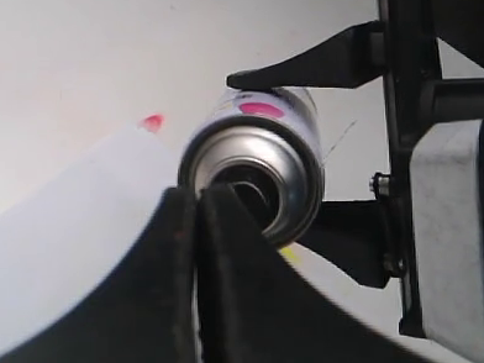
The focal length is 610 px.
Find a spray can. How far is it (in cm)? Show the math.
Pixel: (257, 145)
Edges: (211, 116), (323, 188)
Apparent size = √((323 − 211)² + (188 − 116)²) = 133 px
Physical size ≈ 5.6 cm
Distance from the camera = focal length × physical size ÷ apparent size = 610 × 5.6 ÷ 133 = 25.7 cm
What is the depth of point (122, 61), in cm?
55.4
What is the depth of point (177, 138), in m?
0.50
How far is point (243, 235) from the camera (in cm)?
9.5
